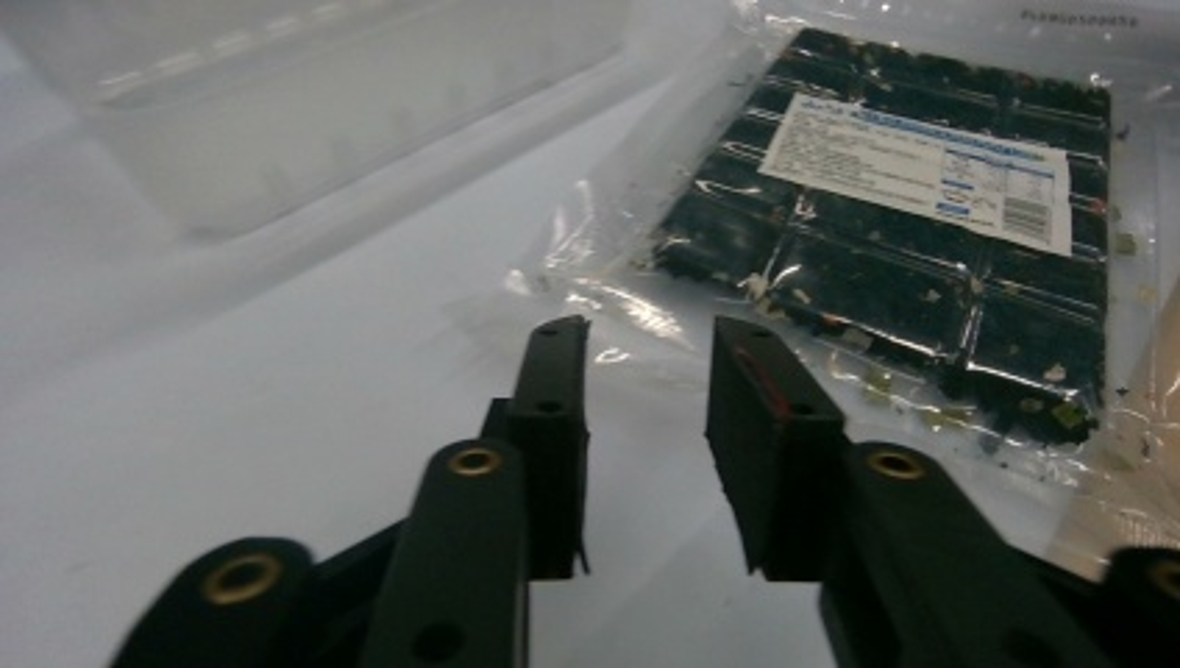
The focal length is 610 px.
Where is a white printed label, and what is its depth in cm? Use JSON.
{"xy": [969, 179], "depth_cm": 20.5}
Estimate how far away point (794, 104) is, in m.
0.233
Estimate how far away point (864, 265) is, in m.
0.180
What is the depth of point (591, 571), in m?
0.139
